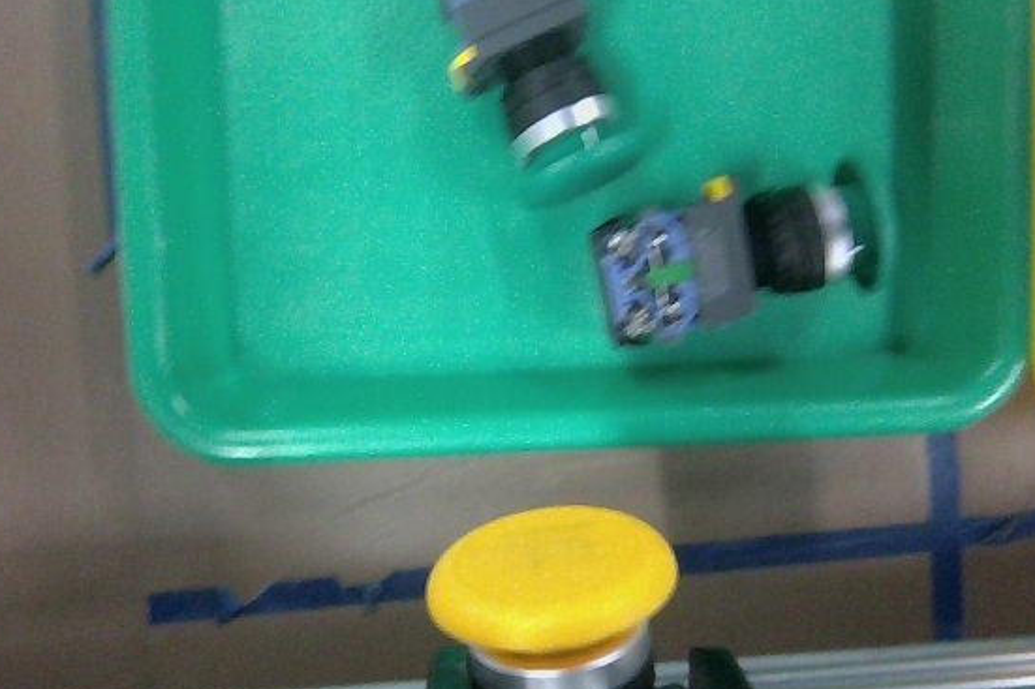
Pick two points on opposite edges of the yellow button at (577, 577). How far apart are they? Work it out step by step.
Actual size ≈ 3.9 cm
Endpoints: (430, 602), (674, 561)
Apparent size = √((674 − 430)² + (602 − 561)²) = 247 px
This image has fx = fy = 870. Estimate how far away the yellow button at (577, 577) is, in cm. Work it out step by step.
Depth = focal length × actual size ÷ apparent size = 870 × 3.9 ÷ 247 = 13.7 cm
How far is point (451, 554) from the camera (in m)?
0.145
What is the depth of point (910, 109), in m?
0.291
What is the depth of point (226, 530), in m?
0.306
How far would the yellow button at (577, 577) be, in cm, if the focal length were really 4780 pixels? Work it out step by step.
Depth = focal length × actual size ÷ apparent size = 4780 × 3.9 ÷ 247 = 75.5 cm
